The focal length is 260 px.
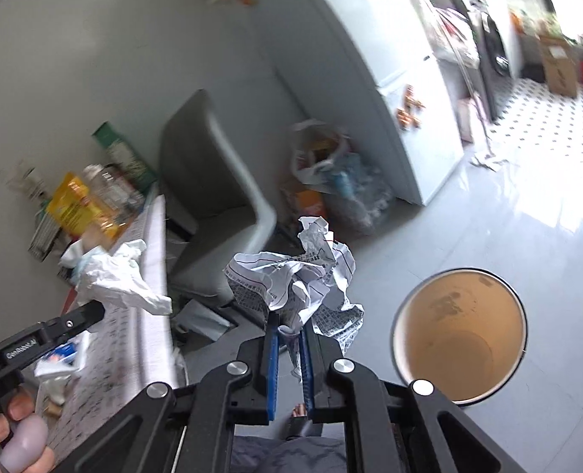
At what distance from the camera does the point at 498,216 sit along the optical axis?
0.80 meters

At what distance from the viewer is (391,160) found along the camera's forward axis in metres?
0.99

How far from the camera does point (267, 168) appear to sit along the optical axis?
4.071 feet

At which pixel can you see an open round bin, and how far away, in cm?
(459,336), 48.3 cm

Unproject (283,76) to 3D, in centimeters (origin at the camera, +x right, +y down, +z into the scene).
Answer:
(-3.4, -74.9, 105.2)

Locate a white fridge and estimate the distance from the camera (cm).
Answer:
(404, 87), 77.4 cm

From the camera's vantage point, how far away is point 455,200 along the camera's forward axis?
97.9 cm

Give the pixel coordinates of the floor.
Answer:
(540,223)

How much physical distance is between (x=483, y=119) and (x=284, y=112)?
1.04 metres

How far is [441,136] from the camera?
37.53 inches

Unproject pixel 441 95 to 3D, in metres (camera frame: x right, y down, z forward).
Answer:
(0.652, -0.624, 0.874)

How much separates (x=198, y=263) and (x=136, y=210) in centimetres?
30.1

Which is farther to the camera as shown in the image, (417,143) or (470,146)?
(470,146)

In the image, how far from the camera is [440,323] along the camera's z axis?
49.9cm

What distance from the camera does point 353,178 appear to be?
1017 mm

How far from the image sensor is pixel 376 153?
3.368 ft

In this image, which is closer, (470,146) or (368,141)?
(368,141)

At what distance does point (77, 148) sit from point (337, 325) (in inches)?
49.37

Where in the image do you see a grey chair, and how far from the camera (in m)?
[209, 181], 0.973 m

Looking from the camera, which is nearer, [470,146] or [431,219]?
[431,219]

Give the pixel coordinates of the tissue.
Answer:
[115,276]

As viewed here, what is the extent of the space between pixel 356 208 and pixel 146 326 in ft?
3.15
